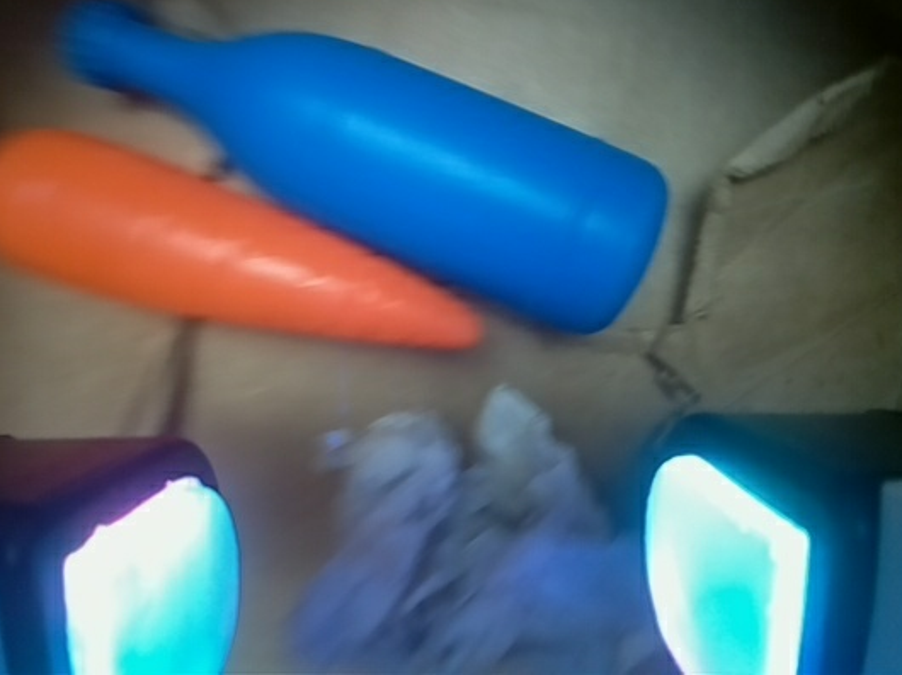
[INFO] width across the blue bottle: 3 cm
[INFO] the white paper distance from viewpoint: 8 cm
[INFO] distance camera to the orange carrot: 9 cm
